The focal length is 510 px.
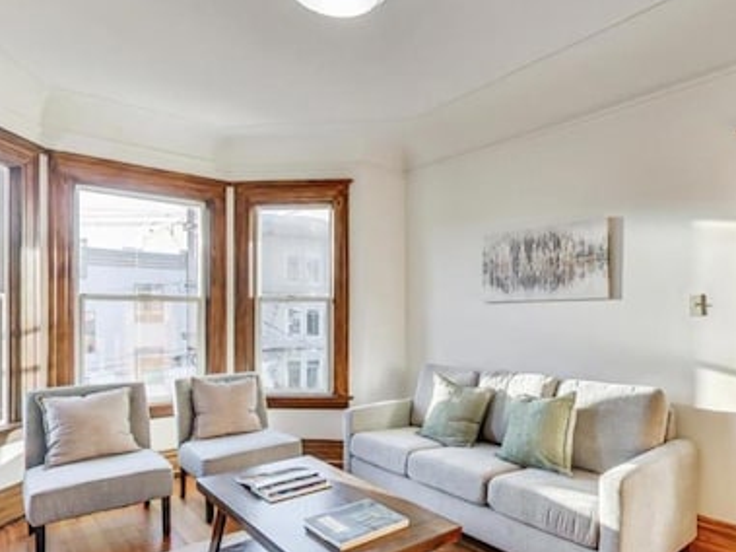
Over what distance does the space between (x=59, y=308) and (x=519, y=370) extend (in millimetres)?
3239

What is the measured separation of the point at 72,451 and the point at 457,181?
122 inches

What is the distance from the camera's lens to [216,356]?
442 centimetres

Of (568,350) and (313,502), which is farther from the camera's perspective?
(568,350)

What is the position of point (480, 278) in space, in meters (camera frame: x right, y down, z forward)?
(0.87, 0.03, 3.76)

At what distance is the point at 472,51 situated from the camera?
2.92m

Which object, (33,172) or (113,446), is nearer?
(113,446)

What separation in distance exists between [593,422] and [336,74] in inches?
101

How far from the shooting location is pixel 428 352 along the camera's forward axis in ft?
13.8

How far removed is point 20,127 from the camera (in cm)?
371

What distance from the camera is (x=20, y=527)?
324 cm

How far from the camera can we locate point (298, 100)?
12.4 feet

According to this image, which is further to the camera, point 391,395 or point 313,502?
point 391,395

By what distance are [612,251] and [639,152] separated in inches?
22.6

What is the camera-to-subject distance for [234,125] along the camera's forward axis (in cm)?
433

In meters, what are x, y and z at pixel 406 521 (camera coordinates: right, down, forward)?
(0.15, 0.92, 1.84)

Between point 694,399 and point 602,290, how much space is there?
2.58ft

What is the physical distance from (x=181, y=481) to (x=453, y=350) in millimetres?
2154

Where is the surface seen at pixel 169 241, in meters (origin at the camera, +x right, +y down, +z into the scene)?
(-1.57, -0.25, 4.45)

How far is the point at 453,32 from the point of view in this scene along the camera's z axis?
8.98 ft

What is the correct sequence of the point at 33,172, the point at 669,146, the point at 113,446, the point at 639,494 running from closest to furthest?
the point at 639,494, the point at 669,146, the point at 113,446, the point at 33,172

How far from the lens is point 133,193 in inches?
169

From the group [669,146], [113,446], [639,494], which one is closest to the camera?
[639,494]
